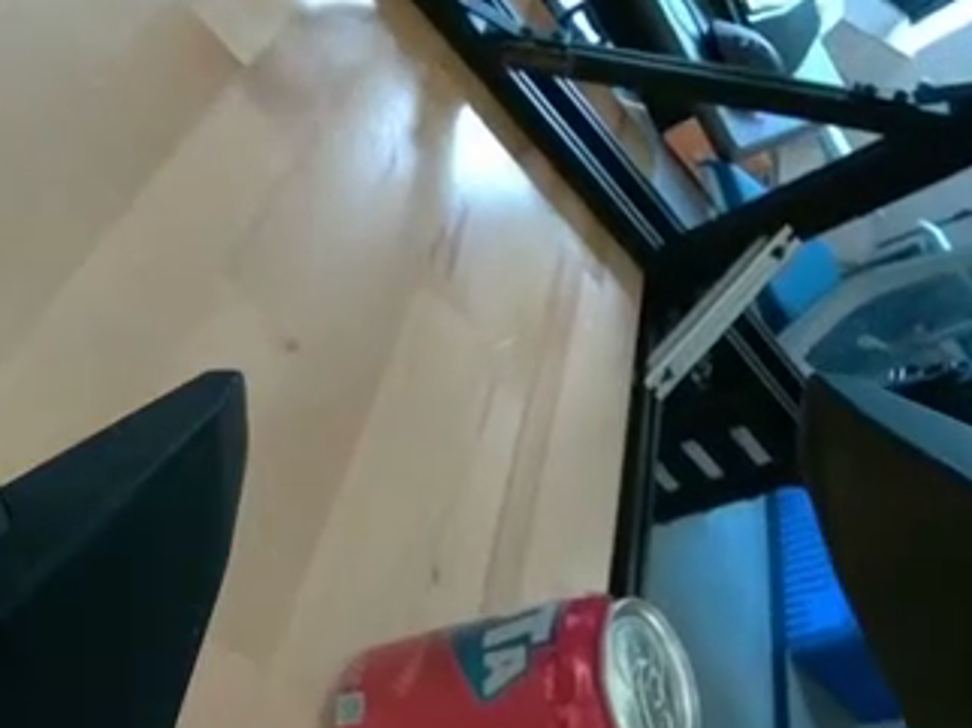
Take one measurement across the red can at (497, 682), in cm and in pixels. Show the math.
Physical size ~ 12.6 cm
Opposite edges: (342, 682), (692, 682)
Size in pixels = 692 - 342 = 350 px
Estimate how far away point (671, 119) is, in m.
0.87
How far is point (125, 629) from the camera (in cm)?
7.5
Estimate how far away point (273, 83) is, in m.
0.50
